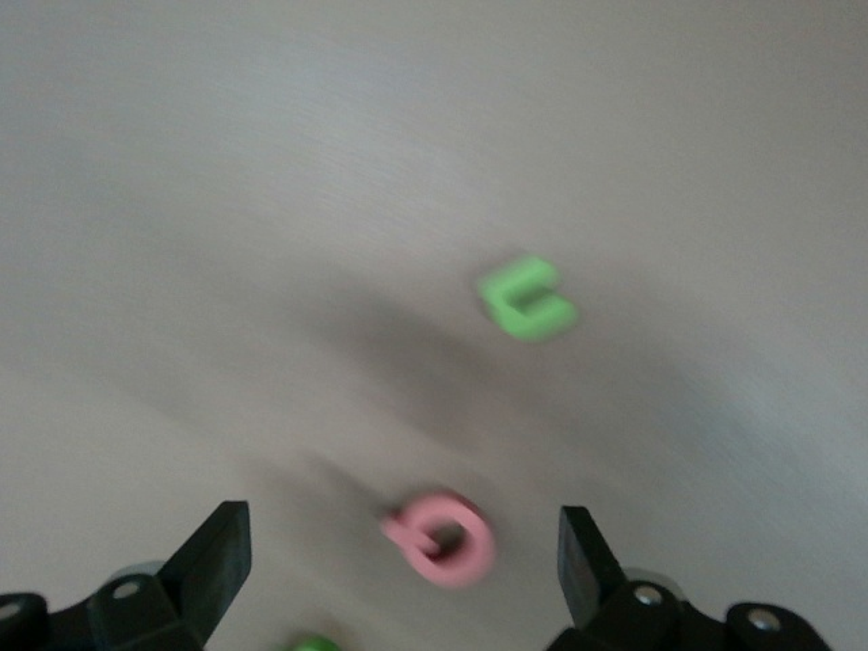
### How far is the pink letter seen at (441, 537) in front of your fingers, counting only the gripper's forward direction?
Estimated 35 mm.

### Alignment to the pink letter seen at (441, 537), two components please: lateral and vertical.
11 mm to the right and 20 mm down in the gripper's own frame.

